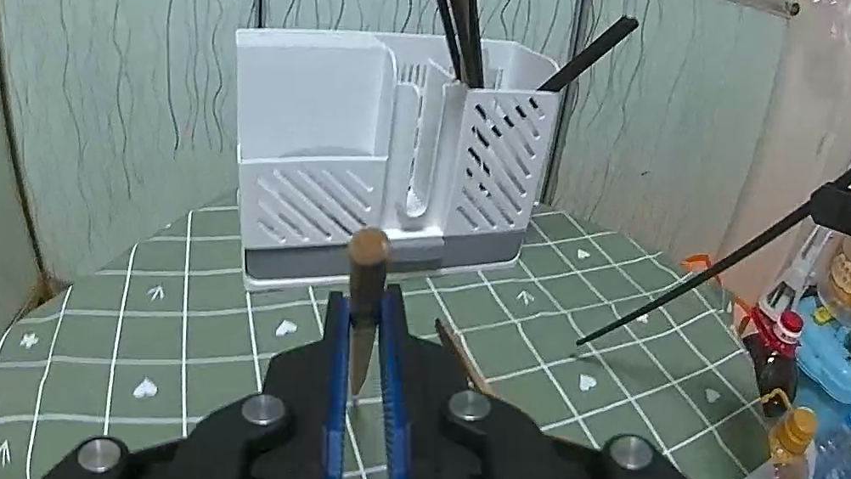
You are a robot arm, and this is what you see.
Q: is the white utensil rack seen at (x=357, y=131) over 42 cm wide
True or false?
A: False
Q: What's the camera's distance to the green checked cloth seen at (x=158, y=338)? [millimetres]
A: 338 mm from the camera.
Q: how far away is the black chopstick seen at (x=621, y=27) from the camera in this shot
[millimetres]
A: Somewhere near 328 mm.
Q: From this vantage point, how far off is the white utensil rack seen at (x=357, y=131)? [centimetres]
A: 37.3 cm, roughly.
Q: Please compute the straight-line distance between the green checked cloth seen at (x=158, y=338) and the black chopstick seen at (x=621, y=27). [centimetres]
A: 39.5 cm
